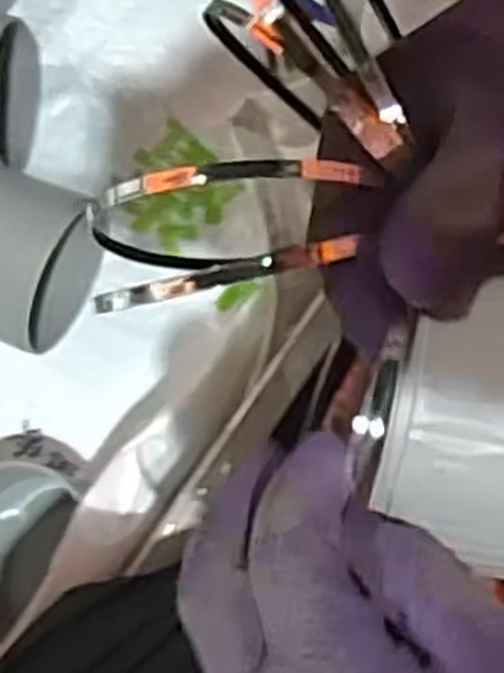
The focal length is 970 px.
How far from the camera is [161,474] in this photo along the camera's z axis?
57.4 centimetres

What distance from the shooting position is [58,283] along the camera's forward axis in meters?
0.638

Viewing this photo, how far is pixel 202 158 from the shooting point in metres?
0.708

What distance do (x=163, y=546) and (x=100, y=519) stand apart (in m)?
0.068

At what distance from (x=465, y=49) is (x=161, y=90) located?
46.2 cm

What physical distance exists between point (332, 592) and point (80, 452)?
0.467 meters

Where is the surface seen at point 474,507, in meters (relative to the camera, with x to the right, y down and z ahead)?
(0.063, 0.048, 0.273)

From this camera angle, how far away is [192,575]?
0.833ft

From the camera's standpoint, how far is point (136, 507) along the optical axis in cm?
56.6

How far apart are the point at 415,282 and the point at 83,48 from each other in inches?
20.92

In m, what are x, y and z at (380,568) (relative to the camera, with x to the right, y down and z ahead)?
(0.034, 0.060, 0.256)

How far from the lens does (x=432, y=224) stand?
0.851 ft

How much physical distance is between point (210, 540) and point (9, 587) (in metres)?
0.464

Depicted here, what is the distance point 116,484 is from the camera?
57.4 centimetres

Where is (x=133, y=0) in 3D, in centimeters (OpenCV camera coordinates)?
(-8.8, -25.1, 71.8)

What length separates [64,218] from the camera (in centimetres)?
62.3

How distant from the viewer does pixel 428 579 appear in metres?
0.253
